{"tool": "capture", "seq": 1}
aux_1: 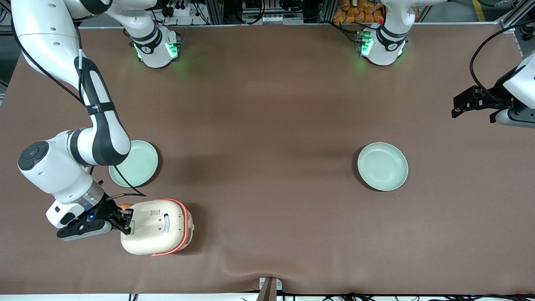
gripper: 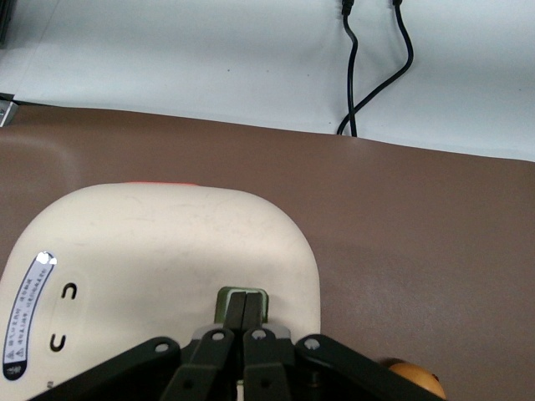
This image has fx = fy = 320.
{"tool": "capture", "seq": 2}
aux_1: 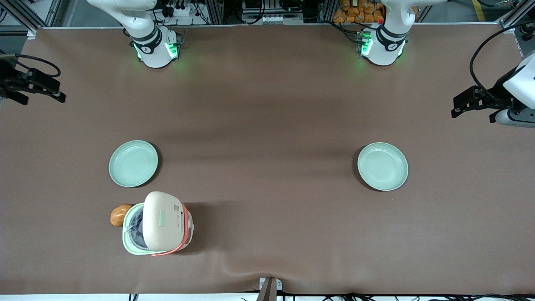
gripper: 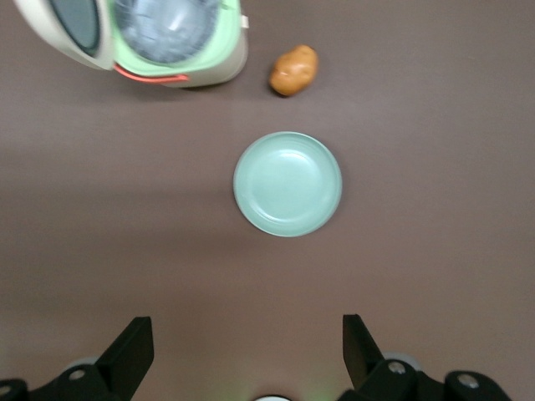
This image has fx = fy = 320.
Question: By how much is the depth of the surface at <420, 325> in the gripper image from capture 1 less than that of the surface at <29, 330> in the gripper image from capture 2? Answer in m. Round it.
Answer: 0.39

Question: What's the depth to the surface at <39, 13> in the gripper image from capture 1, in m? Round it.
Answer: 0.49

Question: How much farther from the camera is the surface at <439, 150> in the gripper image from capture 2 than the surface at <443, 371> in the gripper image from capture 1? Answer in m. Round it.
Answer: 0.30

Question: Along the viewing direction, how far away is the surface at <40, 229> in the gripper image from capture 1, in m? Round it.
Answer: 0.18

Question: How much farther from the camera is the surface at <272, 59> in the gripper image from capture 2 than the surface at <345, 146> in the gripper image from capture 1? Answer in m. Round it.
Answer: 0.21

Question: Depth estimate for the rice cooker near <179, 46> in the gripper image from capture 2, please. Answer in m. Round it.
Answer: 0.43

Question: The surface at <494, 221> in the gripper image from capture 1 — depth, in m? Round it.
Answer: 0.34

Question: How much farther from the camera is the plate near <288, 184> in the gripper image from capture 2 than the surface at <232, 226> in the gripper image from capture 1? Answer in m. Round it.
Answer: 0.46

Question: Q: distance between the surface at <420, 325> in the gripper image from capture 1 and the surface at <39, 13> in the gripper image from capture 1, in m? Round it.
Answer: 0.67

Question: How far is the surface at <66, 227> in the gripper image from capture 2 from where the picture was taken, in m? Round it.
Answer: 0.67

